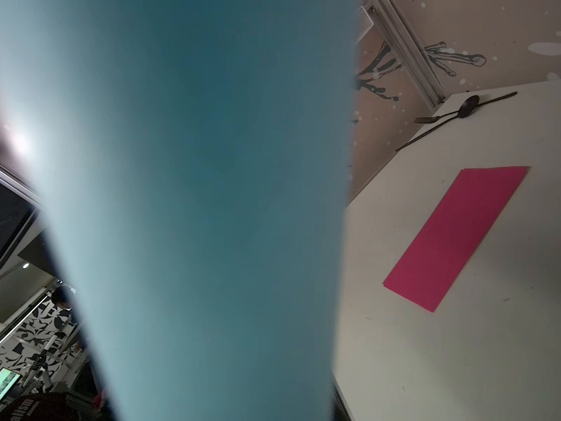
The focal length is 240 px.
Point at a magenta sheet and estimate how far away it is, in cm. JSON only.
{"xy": [457, 237], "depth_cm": 43.7}
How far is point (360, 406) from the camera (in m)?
0.39
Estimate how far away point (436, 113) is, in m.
0.69
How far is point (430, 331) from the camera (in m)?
0.38
